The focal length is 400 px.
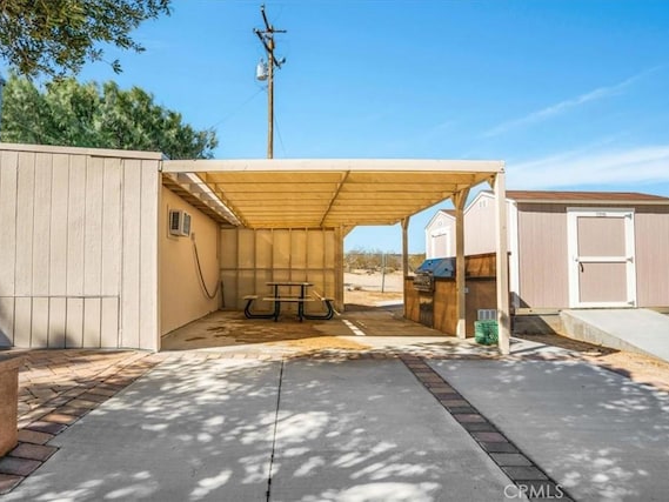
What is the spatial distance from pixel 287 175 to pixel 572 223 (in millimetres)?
6094

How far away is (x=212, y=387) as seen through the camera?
3.81m

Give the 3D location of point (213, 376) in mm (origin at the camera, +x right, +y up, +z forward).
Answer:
(-1280, -1328, 4181)

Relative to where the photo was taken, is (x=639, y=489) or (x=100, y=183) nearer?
(x=639, y=489)

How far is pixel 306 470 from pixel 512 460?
1250 millimetres

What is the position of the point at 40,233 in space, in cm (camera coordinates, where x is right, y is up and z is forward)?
(-403, 24, 534)

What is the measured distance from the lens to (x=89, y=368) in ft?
14.3

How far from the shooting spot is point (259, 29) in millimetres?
11692

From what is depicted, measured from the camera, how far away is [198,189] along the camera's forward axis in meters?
6.98

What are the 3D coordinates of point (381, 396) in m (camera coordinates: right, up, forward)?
(0.42, -1.32, 3.64)

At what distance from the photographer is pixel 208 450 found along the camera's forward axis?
250 cm

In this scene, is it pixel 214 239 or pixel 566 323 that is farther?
pixel 214 239

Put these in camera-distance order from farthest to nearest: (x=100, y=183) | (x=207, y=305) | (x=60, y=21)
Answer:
(x=207, y=305) → (x=100, y=183) → (x=60, y=21)

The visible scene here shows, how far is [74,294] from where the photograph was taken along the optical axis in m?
5.34

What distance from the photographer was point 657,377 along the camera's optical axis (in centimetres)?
462

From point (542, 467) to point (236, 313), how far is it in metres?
9.25

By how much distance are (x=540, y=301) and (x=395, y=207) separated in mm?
3445

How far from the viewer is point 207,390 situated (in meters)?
3.70

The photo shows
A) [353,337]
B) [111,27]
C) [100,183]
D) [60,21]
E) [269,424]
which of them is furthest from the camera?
[353,337]

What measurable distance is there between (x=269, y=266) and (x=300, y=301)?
3.21 m

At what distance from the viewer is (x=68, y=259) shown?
211 inches

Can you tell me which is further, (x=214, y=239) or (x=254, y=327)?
(x=214, y=239)

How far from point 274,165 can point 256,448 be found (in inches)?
143
